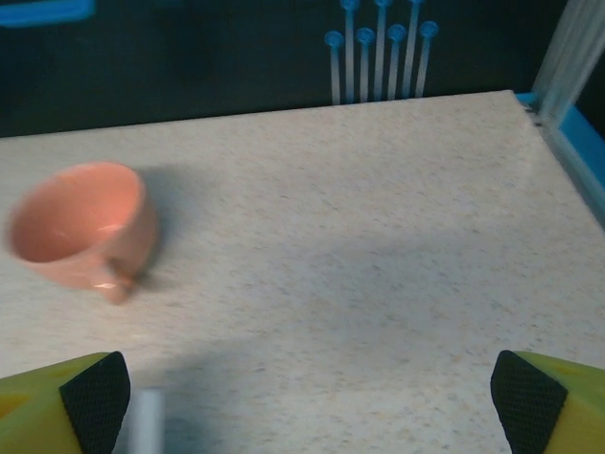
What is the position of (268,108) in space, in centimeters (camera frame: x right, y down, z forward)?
(-4.6, -16.2, 51.6)

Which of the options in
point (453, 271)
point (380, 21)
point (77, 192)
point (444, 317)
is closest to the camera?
point (444, 317)

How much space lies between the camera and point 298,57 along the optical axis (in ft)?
1.52

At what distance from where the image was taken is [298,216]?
0.39 m

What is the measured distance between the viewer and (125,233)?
29.5cm

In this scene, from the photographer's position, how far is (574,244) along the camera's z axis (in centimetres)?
33.4

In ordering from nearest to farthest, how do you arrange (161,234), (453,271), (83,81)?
(453,271)
(161,234)
(83,81)

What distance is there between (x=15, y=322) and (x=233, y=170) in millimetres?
258

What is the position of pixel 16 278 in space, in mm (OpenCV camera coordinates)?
(-286, 51, 372)

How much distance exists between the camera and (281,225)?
1.249ft

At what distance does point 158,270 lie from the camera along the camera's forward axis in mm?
361

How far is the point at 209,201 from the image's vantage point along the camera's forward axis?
41.3cm

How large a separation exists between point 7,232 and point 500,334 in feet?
1.32

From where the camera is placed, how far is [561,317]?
29.4cm

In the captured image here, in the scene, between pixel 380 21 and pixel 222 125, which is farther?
pixel 222 125

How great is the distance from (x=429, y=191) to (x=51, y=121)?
514mm

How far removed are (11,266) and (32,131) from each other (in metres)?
0.25

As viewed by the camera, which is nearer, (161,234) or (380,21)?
(161,234)

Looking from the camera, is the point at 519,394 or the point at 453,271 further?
the point at 453,271

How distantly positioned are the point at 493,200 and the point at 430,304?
0.14 m

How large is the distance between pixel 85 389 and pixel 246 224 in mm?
311

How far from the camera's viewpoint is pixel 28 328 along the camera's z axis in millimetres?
335

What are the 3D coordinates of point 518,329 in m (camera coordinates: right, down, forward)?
(0.170, 0.081, 0.291)
